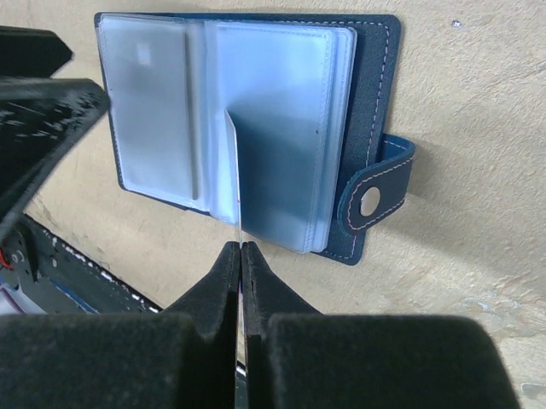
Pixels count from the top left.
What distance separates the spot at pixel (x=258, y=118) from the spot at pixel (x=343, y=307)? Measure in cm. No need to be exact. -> 10 cm
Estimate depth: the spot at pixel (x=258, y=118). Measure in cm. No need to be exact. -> 16 cm
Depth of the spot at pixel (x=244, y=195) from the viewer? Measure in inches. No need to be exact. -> 7 in
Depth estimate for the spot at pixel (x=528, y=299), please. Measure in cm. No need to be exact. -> 14 cm
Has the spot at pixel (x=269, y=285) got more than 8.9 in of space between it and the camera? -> nope
